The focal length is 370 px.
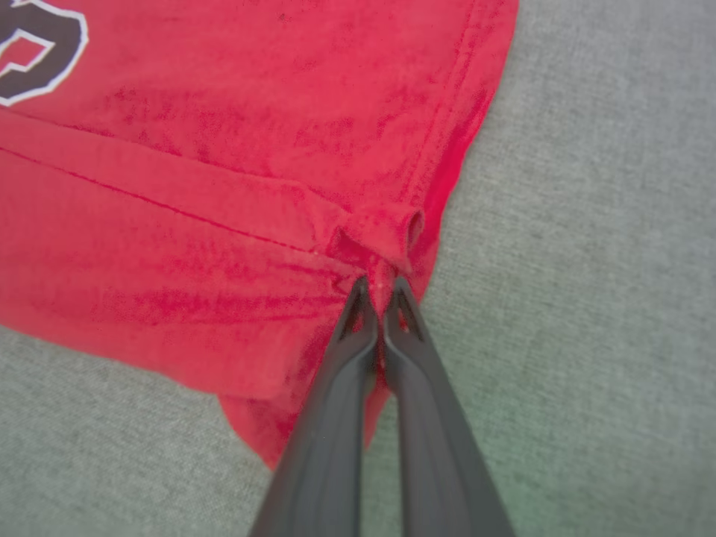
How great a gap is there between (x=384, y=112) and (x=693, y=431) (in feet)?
0.450

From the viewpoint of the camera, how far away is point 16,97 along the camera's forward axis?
0.128 m

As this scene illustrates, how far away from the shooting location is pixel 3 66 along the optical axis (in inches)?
5.25

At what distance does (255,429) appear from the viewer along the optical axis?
10.5 cm

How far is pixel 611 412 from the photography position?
0.336 ft

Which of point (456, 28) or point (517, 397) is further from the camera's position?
point (456, 28)

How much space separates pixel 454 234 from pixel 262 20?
0.339 ft

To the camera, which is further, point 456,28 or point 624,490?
point 456,28

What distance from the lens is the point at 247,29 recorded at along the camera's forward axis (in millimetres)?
130

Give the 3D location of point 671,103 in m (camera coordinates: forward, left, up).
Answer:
(0.123, -0.114, 0.060)

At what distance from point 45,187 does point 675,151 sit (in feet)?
0.701

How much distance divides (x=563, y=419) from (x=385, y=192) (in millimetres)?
86

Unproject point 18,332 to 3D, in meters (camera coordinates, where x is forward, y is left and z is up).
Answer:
(0.116, 0.107, -0.020)

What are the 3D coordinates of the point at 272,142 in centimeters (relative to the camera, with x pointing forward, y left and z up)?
(12.1, 2.8, 4.1)

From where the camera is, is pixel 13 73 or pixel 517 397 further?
pixel 13 73

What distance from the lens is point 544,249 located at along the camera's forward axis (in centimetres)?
11.3

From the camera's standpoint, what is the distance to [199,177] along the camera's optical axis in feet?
0.387

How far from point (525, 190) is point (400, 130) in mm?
46

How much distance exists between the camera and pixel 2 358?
0.115 m

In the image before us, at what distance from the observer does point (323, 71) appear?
0.411ft

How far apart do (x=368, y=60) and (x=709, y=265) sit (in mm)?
133
